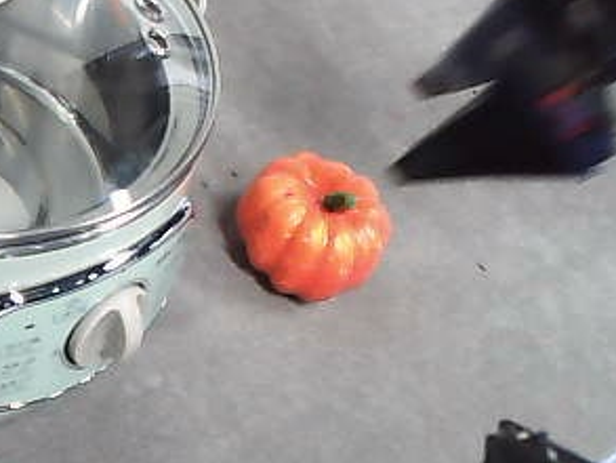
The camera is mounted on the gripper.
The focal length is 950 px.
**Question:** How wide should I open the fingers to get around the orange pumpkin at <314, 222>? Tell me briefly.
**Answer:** Width-wise, the orange pumpkin at <314, 222> comes in at 0.081 meters.

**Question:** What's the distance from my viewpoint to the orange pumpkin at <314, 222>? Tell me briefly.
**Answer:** From where the picture was taken, the orange pumpkin at <314, 222> is about 0.505 meters away.

